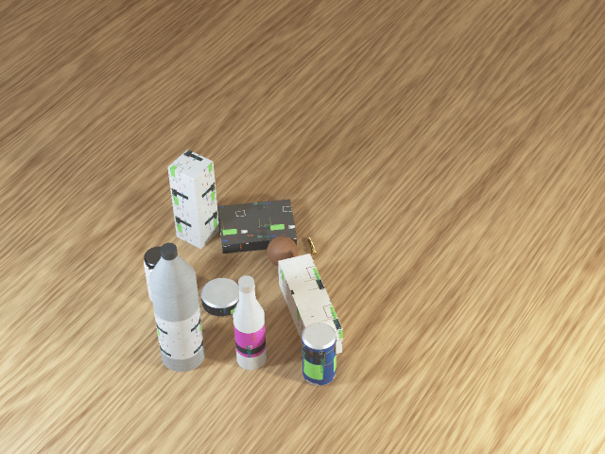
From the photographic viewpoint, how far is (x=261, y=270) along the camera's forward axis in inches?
96.43

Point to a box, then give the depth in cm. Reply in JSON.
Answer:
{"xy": [307, 295], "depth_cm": 229.9}

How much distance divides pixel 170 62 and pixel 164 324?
3.377 feet

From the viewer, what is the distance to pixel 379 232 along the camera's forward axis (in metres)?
2.529

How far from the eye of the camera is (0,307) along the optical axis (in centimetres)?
238.3

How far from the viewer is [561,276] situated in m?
2.428

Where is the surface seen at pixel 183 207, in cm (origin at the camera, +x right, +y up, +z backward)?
(-25.6, 4.2, -243.5)

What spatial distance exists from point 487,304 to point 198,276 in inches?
24.36

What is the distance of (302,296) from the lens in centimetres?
229.7

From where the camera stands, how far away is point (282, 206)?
2.550m

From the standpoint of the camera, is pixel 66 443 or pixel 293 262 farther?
pixel 293 262

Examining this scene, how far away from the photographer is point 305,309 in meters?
2.272

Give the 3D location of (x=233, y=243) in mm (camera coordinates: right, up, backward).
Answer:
(-150, -36, -2469)

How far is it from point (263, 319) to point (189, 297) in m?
0.156

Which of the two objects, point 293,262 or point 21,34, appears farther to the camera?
point 21,34

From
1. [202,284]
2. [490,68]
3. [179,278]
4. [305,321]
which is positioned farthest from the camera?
[490,68]

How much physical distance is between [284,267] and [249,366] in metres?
0.231

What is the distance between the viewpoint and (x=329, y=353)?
216.3cm
